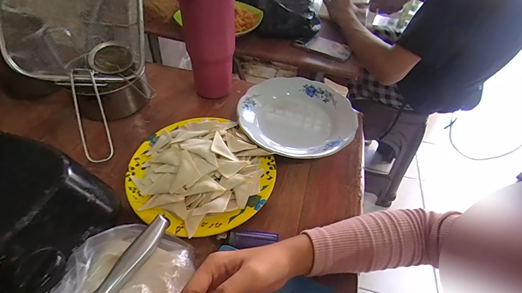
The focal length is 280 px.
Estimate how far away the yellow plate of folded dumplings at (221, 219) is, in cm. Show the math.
Edges: (124, 179), (276, 179)
Physical size ≈ 22.6 cm
Size in pixels = 276 - 124 = 152 px
Distance from the camera = focal length * physical size / size in pixels = 280 * 22.6 / 152 = 41.6 cm
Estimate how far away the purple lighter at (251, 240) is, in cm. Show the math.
Edges: (227, 237), (278, 241)
Physical size ≈ 6.7 cm
Size in pixels = sqrt((278 - 227)^2 + (241 - 237)^2) = 51 px
Distance from the camera = focal length * physical size / size in pixels = 280 * 6.7 / 51 = 36.8 cm
